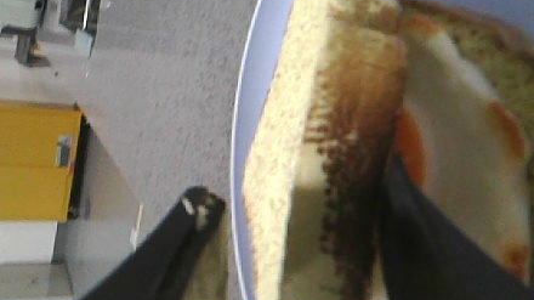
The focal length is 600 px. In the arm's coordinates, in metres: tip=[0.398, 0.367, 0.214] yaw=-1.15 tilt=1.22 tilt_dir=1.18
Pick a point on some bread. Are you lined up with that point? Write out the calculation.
Bread: at (322, 153)
Where the gripper would land if lowered vertically: (525, 240)
Gap right in the image ≈ 0.017 m, ignoring height (the point only appears left of the landing spot because of the viewpoint)
Gap up in the image ≈ 0.011 m
Image right, in the arm's axes = (cos(yaw), sin(yaw)) = (cos(-1.15), sin(-1.15)) = (0.408, -0.913)
Image up, in the arm's axes = (-sin(yaw), cos(yaw)) = (0.913, 0.408)
Move = gap right × image right + gap up × image up = 0.017 × (0.408, -0.913) + 0.011 × (0.913, 0.408) = (0.017, -0.011) m
Target = tip + move = (0.398, 0.367) + (0.017, -0.011) = (0.415, 0.356) m
Distance to move = √(0.017² + (-0.011)²) = 0.02025 m
Lined up (within 0.02 m)? 0.02025 ≥ 0.02, so no
